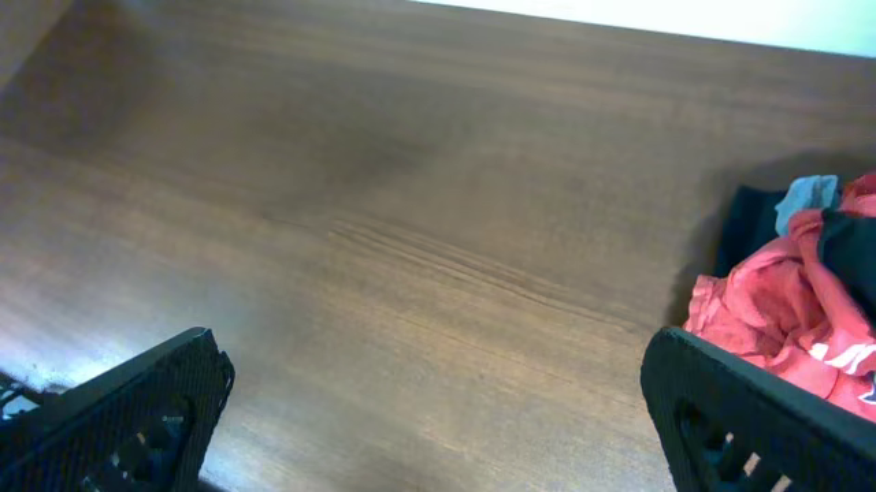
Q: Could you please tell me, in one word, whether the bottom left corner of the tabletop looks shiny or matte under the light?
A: Shiny
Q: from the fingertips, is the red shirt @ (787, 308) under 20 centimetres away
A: No.
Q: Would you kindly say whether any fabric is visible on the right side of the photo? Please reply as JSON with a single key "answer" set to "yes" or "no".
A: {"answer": "yes"}
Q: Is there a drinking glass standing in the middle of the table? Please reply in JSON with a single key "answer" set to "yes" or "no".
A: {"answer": "no"}
